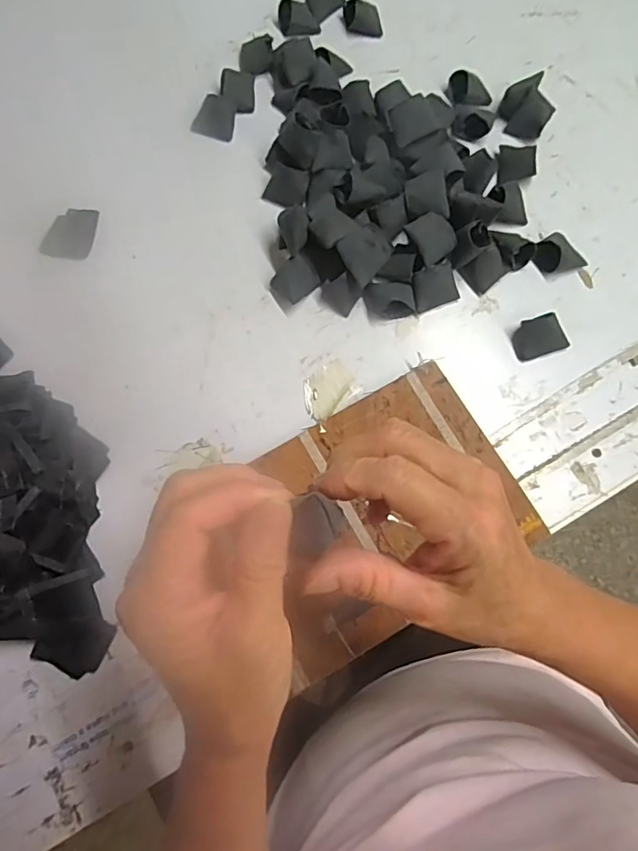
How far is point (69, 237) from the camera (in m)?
0.52
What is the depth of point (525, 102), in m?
0.51
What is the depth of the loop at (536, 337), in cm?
46.9
